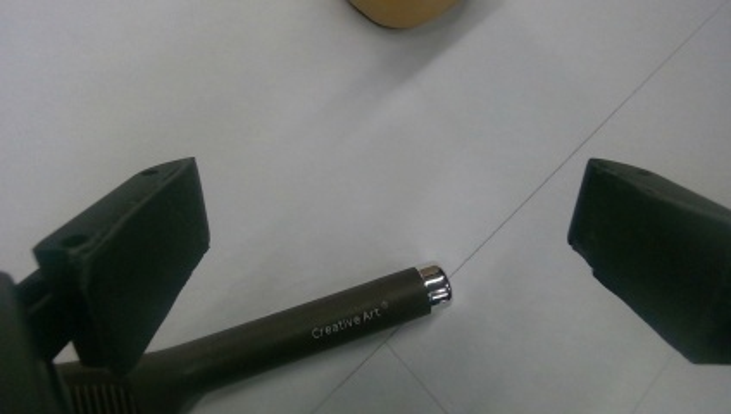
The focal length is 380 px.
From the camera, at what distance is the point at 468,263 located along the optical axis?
165mm

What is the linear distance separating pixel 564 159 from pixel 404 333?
0.381 feet

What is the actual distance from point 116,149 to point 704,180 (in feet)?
0.93

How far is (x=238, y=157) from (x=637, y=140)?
0.20 meters

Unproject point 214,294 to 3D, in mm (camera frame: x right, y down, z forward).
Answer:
(-60, 34, 148)

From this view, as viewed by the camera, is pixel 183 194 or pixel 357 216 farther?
pixel 357 216

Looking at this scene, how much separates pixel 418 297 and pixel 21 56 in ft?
0.65

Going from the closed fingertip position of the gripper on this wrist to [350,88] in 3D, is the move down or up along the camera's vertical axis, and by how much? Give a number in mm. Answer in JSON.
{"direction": "up", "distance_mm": 52}

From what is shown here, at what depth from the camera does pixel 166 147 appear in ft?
0.53

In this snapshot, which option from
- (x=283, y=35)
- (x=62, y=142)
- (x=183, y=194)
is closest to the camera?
(x=183, y=194)

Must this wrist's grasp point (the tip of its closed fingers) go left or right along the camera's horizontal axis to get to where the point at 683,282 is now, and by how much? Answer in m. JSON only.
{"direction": "right", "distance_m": 0.051}

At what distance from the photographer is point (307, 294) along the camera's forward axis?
0.502 ft

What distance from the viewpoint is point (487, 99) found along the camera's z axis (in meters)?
0.19

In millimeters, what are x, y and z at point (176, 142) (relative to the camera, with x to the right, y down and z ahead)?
(-82, -28, 161)

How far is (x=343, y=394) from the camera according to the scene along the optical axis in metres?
0.14

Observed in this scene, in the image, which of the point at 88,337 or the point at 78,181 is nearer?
the point at 88,337

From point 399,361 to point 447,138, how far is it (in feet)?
0.34

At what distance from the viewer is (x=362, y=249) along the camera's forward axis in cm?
16.1

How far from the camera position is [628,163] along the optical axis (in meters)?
0.19

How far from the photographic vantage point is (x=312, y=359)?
0.15 metres

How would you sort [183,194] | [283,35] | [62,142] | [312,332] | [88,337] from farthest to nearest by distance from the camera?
1. [283,35]
2. [62,142]
3. [312,332]
4. [183,194]
5. [88,337]

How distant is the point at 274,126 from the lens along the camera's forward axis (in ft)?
0.55

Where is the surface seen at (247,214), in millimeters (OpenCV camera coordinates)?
(-50, 3, 158)

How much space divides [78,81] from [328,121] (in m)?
0.11

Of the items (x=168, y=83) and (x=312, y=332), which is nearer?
(x=312, y=332)

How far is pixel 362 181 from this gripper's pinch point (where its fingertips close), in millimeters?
61

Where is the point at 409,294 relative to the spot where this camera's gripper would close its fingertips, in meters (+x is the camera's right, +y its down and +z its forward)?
(0.012, 0.037, 0.032)
